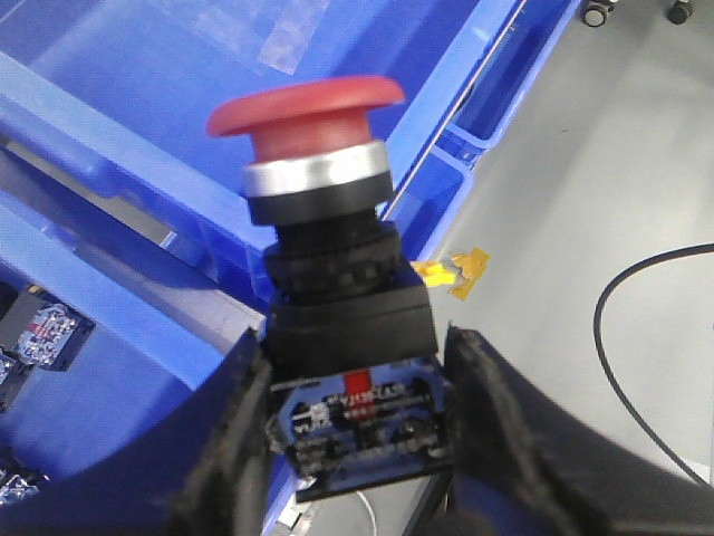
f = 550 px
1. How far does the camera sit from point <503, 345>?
roughly 113.9cm
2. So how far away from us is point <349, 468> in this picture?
roughly 11.3cm
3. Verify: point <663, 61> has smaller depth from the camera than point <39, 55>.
nope
